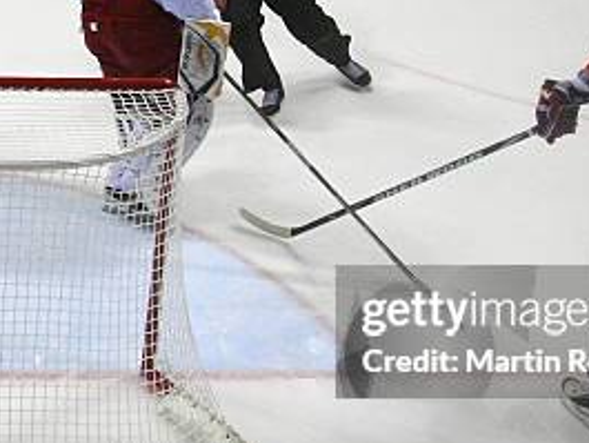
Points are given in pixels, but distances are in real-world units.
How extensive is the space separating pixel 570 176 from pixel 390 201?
0.86 m

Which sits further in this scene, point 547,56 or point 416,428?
point 547,56

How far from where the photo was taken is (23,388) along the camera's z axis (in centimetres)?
639

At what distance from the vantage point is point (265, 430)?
6.49 meters

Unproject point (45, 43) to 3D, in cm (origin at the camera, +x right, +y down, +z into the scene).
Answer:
(-88, -63, 1087)

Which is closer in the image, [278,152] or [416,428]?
[416,428]

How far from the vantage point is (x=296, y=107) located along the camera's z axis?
10.1 meters

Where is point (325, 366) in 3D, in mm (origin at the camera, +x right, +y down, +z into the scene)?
(71, 330, 7011)

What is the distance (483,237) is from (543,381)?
1426 mm

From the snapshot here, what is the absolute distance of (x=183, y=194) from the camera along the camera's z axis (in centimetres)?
856

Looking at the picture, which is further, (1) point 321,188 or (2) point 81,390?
(1) point 321,188

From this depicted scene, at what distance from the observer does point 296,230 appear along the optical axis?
8.15 m

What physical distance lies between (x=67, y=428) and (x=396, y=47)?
521cm

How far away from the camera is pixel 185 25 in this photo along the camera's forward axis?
7.40m

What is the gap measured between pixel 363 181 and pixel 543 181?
0.58m

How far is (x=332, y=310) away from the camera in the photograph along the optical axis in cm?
754

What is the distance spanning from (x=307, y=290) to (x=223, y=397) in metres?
1.05

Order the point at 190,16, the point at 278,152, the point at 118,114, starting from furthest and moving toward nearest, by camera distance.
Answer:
the point at 278,152, the point at 190,16, the point at 118,114

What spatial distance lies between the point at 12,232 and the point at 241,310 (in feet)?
2.97

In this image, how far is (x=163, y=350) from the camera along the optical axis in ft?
21.1

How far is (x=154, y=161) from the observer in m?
5.96

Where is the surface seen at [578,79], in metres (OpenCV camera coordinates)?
(0.62, -0.31, 6.69)

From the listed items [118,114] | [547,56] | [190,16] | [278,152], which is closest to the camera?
[118,114]
